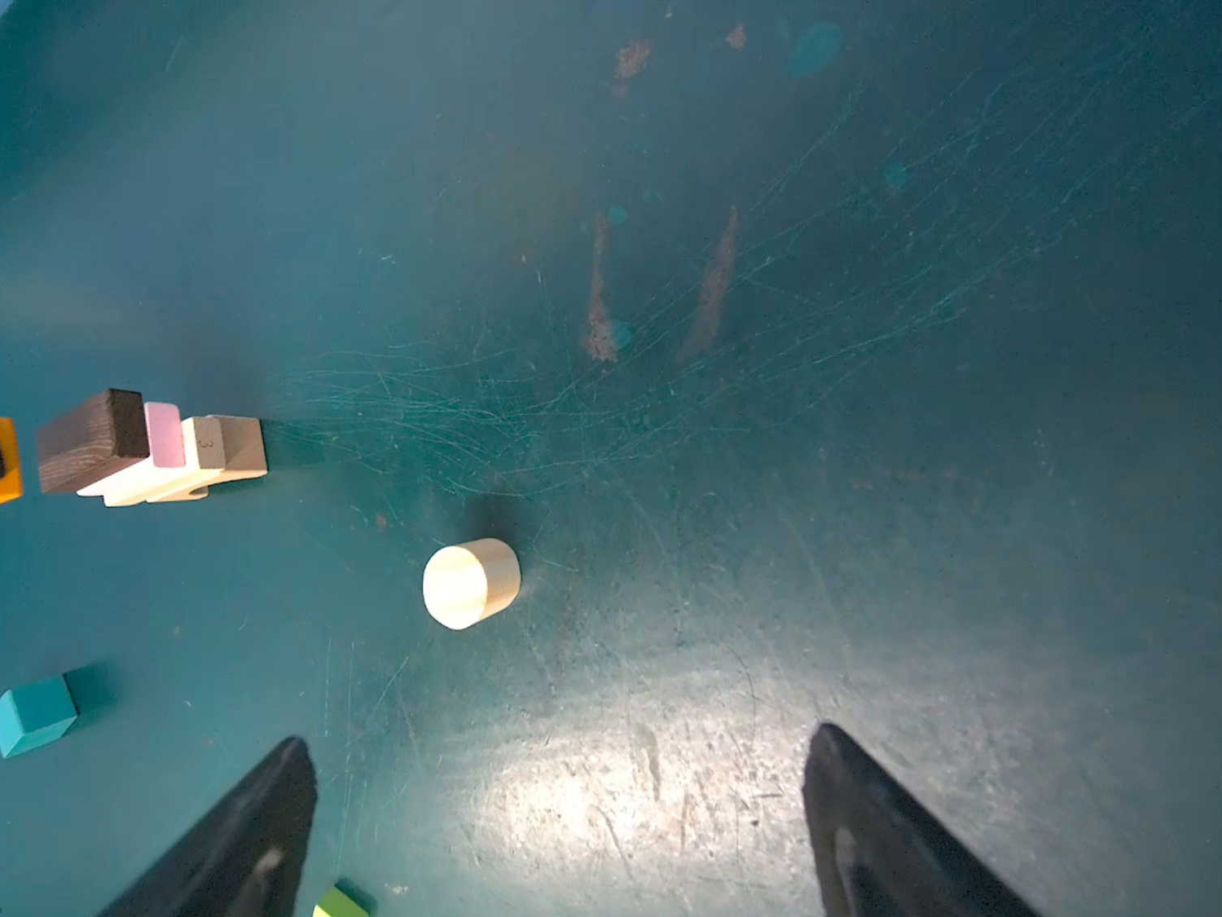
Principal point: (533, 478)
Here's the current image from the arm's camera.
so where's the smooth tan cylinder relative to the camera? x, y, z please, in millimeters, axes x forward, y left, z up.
[215, 29, -45]
